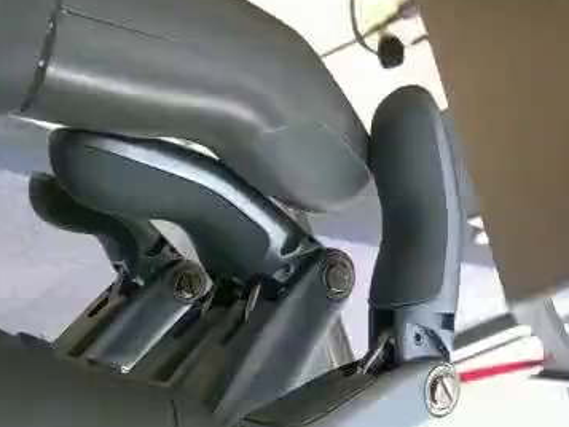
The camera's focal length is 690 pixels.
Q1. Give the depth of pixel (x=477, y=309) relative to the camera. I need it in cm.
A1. about 562.7cm

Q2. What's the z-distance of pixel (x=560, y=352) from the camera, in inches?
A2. about 128.1in

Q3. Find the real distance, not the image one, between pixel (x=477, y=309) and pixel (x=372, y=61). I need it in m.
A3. about 5.408m

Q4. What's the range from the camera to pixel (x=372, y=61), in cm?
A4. about 53.3cm

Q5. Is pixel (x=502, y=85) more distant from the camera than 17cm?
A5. yes

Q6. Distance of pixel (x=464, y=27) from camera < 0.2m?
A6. no

